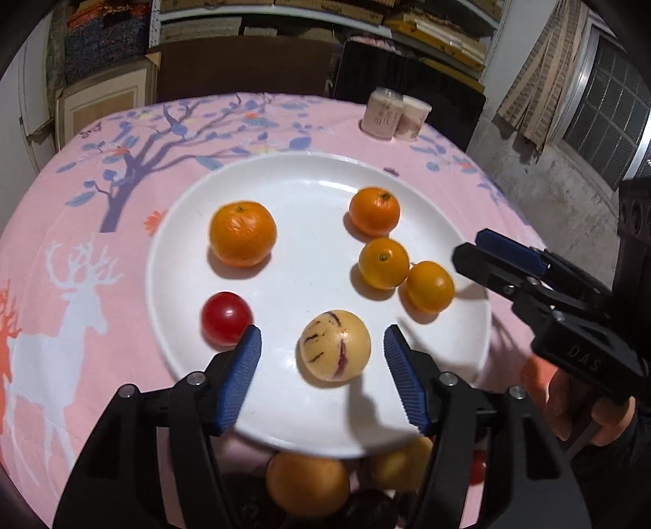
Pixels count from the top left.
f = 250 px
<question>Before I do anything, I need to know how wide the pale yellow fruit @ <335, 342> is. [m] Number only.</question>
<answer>0.038</answer>
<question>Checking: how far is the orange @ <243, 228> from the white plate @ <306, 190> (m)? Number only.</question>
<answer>0.108</answer>
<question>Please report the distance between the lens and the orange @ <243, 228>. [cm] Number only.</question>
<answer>14.9</answer>
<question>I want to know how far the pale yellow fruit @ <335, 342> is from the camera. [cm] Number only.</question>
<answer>12.3</answer>
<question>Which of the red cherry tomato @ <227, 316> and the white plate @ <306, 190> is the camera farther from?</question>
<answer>white plate</answer>
